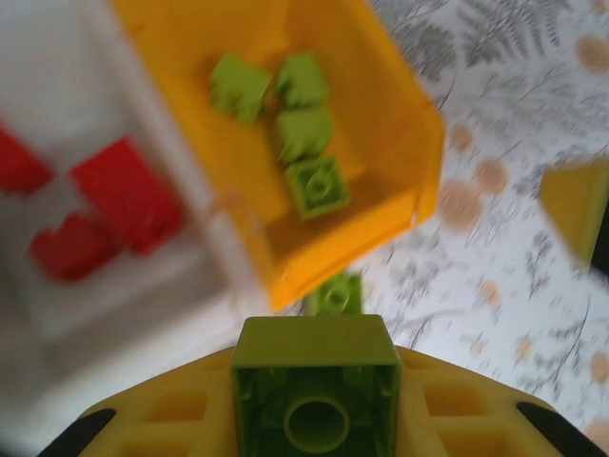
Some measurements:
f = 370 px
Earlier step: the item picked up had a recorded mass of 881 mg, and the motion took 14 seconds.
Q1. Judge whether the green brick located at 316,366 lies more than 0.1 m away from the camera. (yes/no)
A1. no

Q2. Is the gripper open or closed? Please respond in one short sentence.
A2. The gripper is closed around a green brick.

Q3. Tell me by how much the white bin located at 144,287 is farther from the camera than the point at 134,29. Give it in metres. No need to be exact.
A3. 0.05 m behind.

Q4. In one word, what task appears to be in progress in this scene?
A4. Sorting

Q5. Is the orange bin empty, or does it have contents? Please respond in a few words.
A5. It has contents.

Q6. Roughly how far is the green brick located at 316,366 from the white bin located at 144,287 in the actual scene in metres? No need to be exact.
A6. Just about 0.17 m.

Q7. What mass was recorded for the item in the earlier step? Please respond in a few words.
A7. 881 mg

